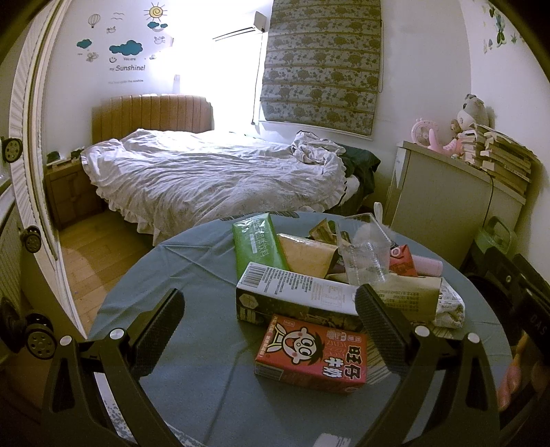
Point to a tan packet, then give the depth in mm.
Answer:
(306, 254), 240 mm

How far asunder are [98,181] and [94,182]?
81mm

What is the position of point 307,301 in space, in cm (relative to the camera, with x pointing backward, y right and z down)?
(-16.6, 3.0, 5.8)

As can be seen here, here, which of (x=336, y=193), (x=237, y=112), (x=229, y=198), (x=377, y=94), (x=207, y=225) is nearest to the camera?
(x=207, y=225)

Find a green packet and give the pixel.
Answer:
(256,242)

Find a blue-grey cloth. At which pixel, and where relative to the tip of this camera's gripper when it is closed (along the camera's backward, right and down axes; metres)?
(193, 275), offset (-0.108, -0.093, 0.020)

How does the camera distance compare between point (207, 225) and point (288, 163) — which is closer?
point (207, 225)

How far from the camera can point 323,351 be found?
0.14 meters

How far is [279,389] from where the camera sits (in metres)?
0.13

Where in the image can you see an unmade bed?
(213, 175)

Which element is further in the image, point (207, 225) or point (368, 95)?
point (368, 95)

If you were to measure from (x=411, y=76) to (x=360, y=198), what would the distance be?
1.29 metres

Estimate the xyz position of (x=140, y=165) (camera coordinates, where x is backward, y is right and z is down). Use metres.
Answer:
(-1.093, -0.803, -0.398)

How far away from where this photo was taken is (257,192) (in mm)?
621

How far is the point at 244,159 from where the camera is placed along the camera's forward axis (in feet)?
4.93

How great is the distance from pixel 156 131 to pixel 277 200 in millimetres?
1855

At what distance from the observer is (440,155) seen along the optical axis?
52.1cm

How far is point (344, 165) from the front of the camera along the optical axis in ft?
4.38

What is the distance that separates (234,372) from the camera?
14.4 centimetres

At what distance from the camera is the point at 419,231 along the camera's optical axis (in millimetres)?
666

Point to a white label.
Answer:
[296,296]

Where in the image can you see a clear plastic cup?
[366, 260]

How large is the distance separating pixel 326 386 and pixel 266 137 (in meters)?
2.38
